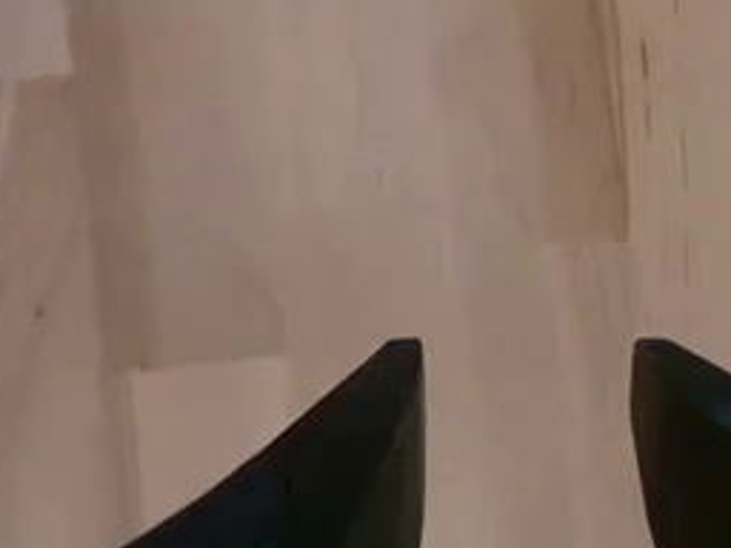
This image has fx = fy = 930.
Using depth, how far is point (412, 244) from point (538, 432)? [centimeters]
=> Looks like 5.9 cm.
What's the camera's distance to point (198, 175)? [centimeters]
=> Close to 24.4 cm.
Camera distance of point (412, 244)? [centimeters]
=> Its depth is about 24.2 cm.
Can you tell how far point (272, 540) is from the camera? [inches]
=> Maybe 2.5 in.
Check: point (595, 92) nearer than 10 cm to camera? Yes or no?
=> no
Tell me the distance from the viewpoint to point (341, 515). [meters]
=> Roughly 0.066 m from the viewpoint.
